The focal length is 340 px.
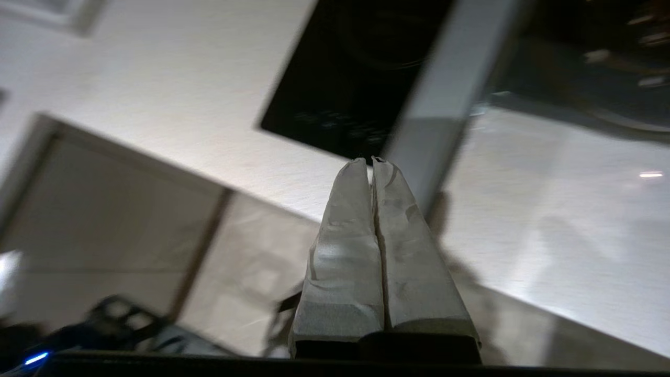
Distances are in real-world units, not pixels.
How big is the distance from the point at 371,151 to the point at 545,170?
9.05 inches

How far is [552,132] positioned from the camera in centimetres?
44.3

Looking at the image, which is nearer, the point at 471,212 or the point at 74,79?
the point at 471,212

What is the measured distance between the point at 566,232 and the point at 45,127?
97.1 centimetres

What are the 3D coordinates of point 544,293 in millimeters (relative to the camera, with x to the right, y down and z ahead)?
(252, 126, 407)

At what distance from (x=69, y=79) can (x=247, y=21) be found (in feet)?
1.307

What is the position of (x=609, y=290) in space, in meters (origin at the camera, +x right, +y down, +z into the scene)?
(0.320, 0.118, 0.392)

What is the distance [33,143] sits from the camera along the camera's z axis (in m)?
0.711

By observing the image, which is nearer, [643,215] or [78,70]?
[643,215]

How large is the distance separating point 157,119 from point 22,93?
366 mm

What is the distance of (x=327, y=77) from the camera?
542mm

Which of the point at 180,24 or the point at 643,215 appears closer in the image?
the point at 643,215

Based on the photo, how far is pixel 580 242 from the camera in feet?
1.341

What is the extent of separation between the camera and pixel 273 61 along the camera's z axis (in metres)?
0.578

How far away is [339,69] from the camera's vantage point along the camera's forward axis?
1.771 ft

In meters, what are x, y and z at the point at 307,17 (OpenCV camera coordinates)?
(-0.050, -0.297, 0.579)

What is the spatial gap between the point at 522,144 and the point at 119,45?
0.756 metres

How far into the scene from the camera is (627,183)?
41.0cm

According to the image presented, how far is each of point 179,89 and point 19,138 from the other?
38.3 cm

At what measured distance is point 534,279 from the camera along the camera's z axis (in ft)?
1.352

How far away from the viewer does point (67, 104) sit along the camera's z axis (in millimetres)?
670
